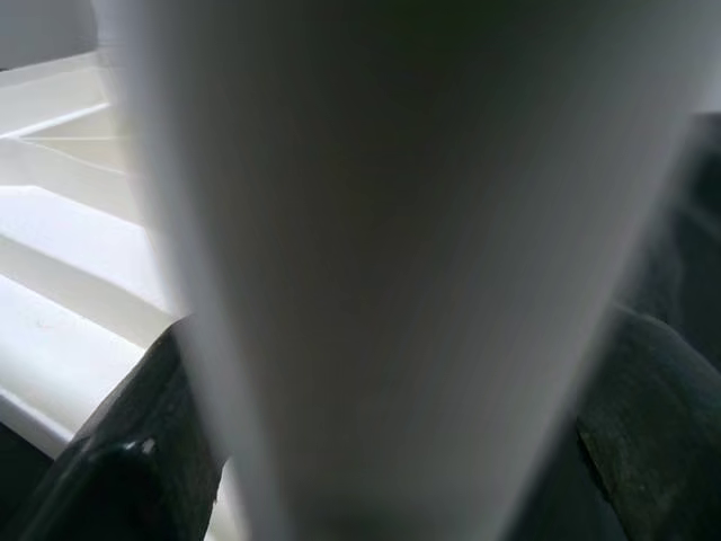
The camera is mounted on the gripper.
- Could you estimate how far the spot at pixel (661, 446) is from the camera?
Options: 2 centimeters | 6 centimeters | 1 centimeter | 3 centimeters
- 6 centimeters
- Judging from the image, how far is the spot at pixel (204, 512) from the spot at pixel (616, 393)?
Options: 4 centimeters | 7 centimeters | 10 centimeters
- 7 centimeters
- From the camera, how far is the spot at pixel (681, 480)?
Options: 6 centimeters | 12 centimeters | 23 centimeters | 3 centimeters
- 6 centimeters
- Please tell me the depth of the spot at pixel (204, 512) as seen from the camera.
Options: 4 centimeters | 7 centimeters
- 7 centimeters
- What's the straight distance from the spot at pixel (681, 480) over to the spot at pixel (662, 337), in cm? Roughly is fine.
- 2 centimeters
